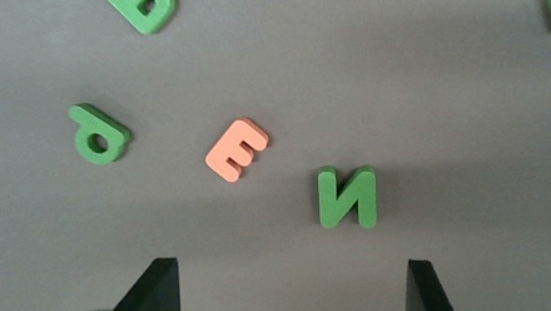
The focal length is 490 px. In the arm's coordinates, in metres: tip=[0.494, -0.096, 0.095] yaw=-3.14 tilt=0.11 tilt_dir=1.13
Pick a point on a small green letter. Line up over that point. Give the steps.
Small green letter: pixel (358, 193)
Where the gripper would land: (311, 191)
Error right in the picture ~ 0.025 m
Error up in the picture ~ 0.002 m
Picture right, in the arm's axes = (cos(yaw), sin(yaw)) = (cos(-3.14), sin(-3.14)) = (-1.000, -0.002)
Picture up, in the arm's axes = (-sin(yaw), cos(yaw)) = (0.002, -1.000)
Move = error right * picture right + error up * picture up = 0.025 * (-1.000, -0.002) + 0.002 * (0.002, -1.000) = (-0.025, -0.002) m
Target = tip + move = (0.494, -0.096) + (-0.025, -0.002) = (0.469, -0.098) m
Distance to move = sqrt((-0.025)**2 + (-0.002)**2) = 0.025 m
Lined up to begin with (within 0.02 m)? 0.025 >= 0.02, so no
